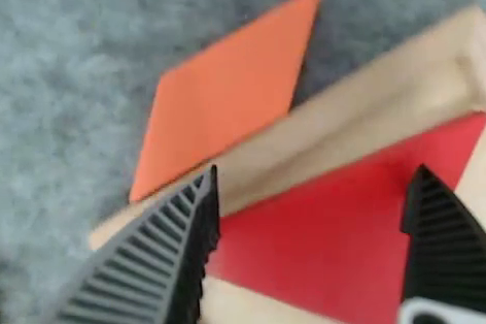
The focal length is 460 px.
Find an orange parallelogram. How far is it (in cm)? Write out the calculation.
Position in the image: (228, 91)
Opposite edges: (201, 51), (249, 134)
Size in the image = √((249 − 201)² + (134 − 51)²) = 96 px
True size ≈ 2.5 cm
Distance from the camera = focal length × true size ÷ size in the image = 460 × 2.5 ÷ 96 = 12.0 cm
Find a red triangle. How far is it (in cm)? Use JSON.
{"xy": [346, 226], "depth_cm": 12.4}
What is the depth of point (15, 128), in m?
0.125
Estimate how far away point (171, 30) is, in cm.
11.8
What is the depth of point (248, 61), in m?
0.119
